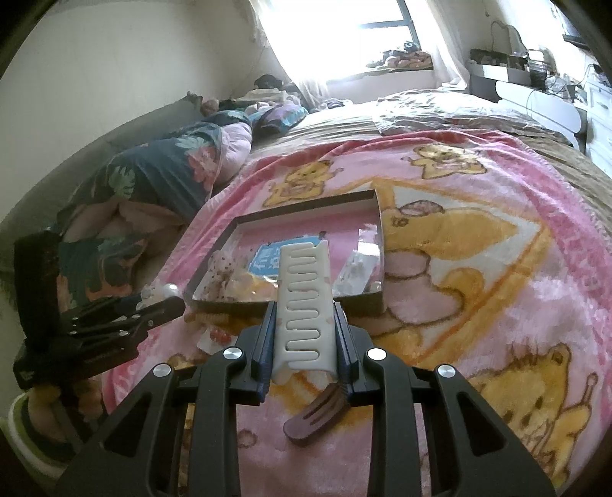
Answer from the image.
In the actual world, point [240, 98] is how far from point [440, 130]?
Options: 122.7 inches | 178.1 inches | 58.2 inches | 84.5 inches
84.5 inches
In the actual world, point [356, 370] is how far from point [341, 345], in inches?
0.6 inches
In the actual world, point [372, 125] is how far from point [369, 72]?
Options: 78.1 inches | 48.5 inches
78.1 inches
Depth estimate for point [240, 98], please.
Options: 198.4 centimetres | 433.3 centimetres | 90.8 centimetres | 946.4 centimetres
198.4 centimetres
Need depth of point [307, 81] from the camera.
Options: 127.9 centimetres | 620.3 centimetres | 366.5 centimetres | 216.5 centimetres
216.5 centimetres
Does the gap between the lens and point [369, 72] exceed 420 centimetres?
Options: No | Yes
No
